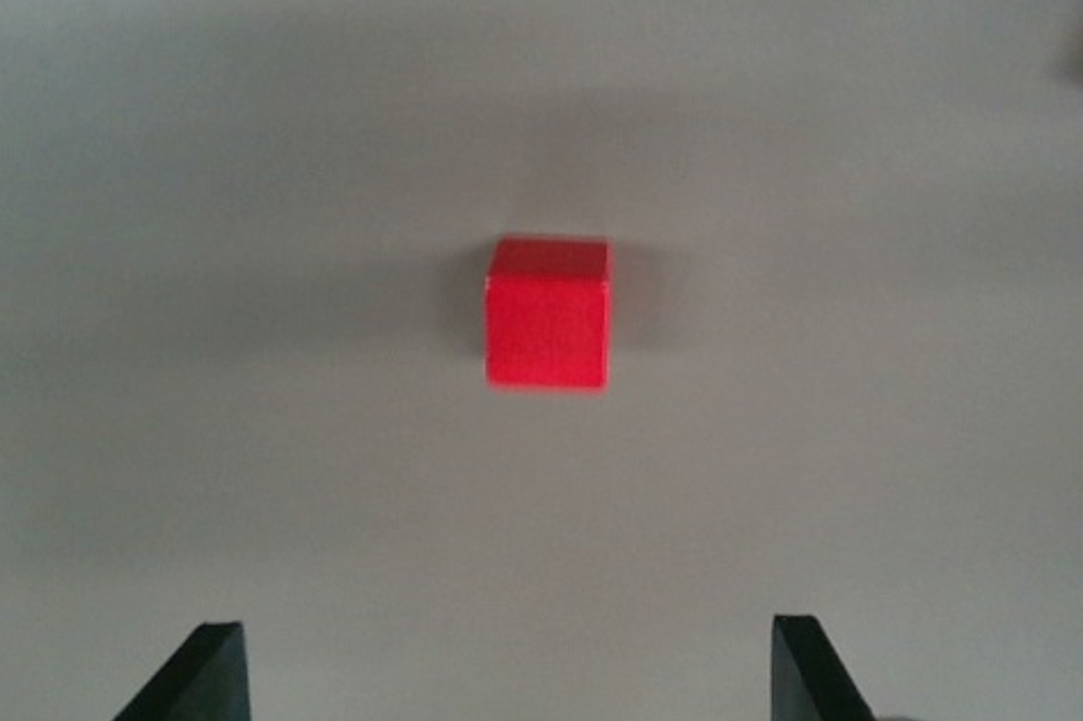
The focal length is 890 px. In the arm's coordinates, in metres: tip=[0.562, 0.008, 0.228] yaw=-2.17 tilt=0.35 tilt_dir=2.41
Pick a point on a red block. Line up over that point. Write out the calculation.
Red block: at (548, 312)
Spot straight below the gripper: (570, 213)
Gap right in the image ≈ -0.007 m
Gap up in the image ≈ -0.025 m
Image right, in the arm's axes = (cos(yaw), sin(yaw)) = (cos(-2.17), sin(-2.17)) = (-0.564, -0.826)
Image up, in the arm's axes = (-sin(yaw), cos(yaw)) = (0.826, -0.564)
Move = gap right × image right + gap up × image up = -0.007 × (-0.564, -0.826) + (-0.025) × (0.826, -0.564) = (-0.017, 0.020) m
Target = tip + move = (0.562, 0.008) + (-0.017, 0.020) = (0.545, 0.028) m
Length of the move = √((-0.017)² + 0.020²) = 0.026 m
Lined up before moving (within 0.02 m)? 0.026 ≥ 0.02, so no
